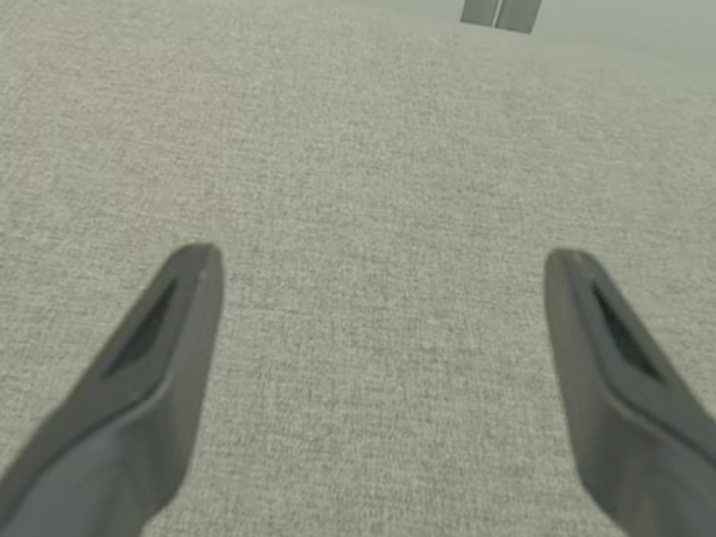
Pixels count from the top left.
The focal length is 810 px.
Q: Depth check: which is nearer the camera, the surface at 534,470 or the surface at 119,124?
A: the surface at 534,470
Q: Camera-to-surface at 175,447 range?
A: 8.5 cm
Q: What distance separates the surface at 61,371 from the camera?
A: 21.7 cm
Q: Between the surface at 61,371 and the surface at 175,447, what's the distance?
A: 14.6 cm
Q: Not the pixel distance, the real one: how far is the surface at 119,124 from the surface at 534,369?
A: 18.0 cm
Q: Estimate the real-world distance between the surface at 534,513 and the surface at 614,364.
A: 13.7 cm
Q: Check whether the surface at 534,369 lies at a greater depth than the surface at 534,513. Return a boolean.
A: true
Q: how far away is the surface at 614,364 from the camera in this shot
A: 8.3 cm
